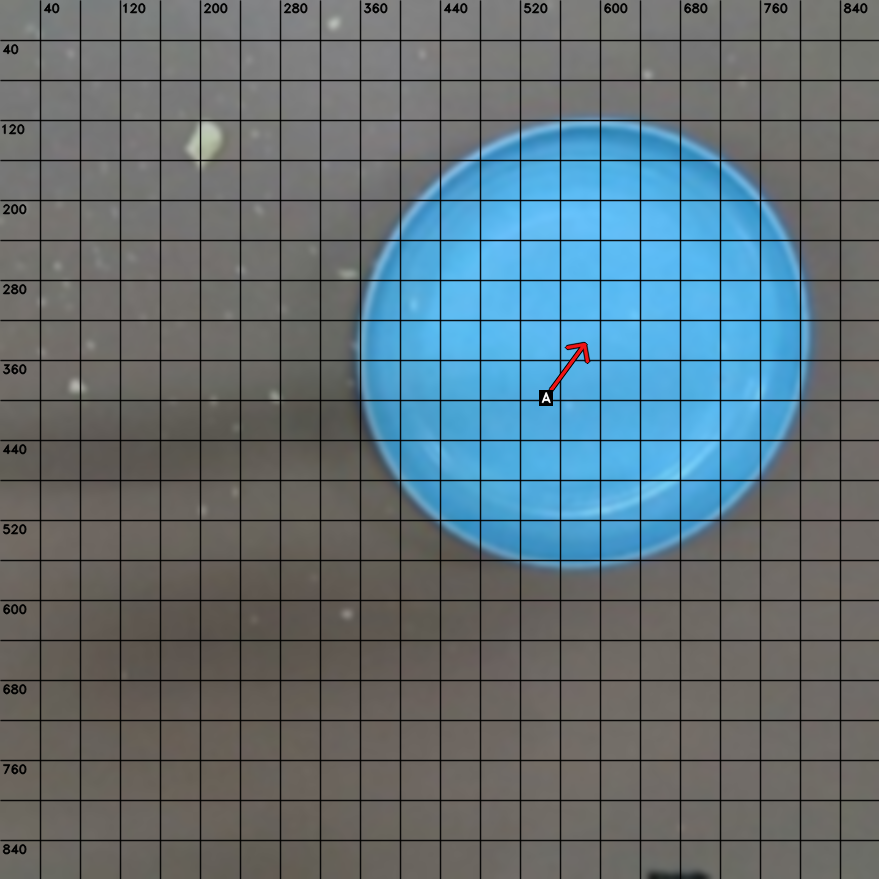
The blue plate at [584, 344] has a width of 0.200 m.
